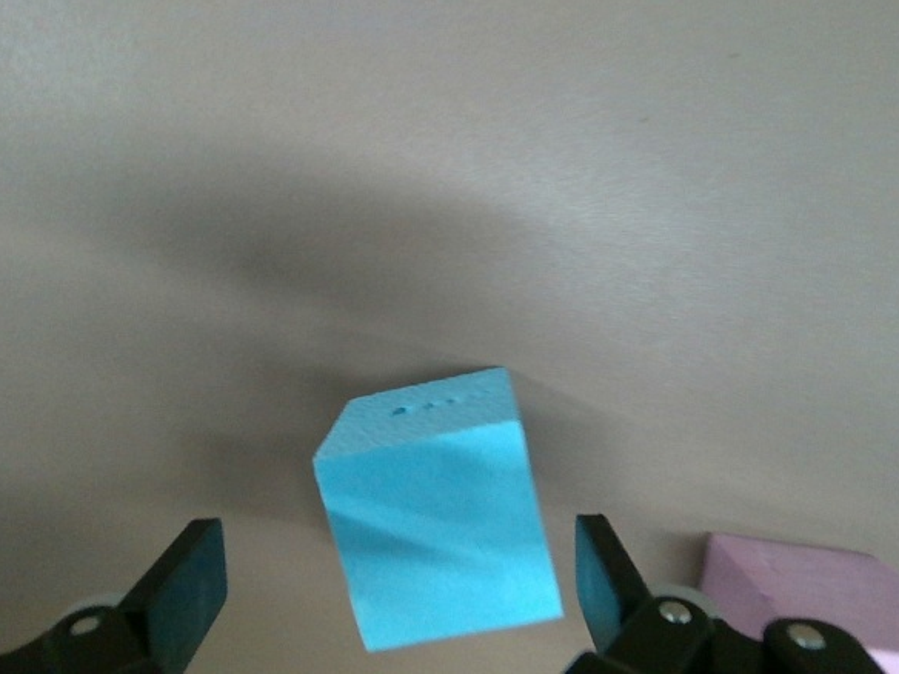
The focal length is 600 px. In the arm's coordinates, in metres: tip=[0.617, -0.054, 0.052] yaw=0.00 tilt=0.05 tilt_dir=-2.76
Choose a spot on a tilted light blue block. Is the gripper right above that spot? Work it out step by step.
Tilted light blue block: pixel (439, 528)
Going straight down, the gripper lands at: (401, 522)
Offset right in the picture ≈ 0.010 m
Offset up in the picture ≈ -0.002 m
Picture right, in the arm's axes = (cos(yaw), sin(yaw)) = (cos(0.00), sin(0.00)) = (1.000, 0.000)
Picture up, in the arm's axes = (-sin(yaw), cos(yaw)) = (0.000, 1.000)
Move = offset right · picture right + offset up · picture up = 0.010 · (1.000, 0.000) + (-0.002) · (0.000, 1.000) = (0.010, -0.002) m
New position = tip + move = (0.617, -0.054) + (0.010, -0.002) = (0.627, -0.056) m
Distance to move = √(0.010² + (-0.002)²) = 0.010 m
Lined up (within 0.02 m)? 0.010 < 0.02, so yes
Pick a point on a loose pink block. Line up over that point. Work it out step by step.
Loose pink block: pixel (807, 596)
Going straight down, the gripper lands at: (401, 522)
Offset right in the picture ≈ 0.127 m
Offset up in the picture ≈ -0.038 m
Picture right, in the arm's axes = (cos(yaw), sin(yaw)) = (cos(0.00), sin(0.00)) = (1.000, 0.000)
Picture up, in the arm's axes = (-sin(yaw), cos(yaw)) = (0.000, 1.000)
Move = offset right · picture right + offset up · picture up = 0.127 · (1.000, 0.000) + (-0.038) · (0.000, 1.000) = (0.127, -0.038) m
New position = tip + move = (0.617, -0.054) + (0.127, -0.038) = (0.744, -0.092) m
Distance to move = √(0.127² + (-0.038)²) = 0.133 m
Lined up before the move (within 0.02 m)? 0.133 ≥ 0.02, so no
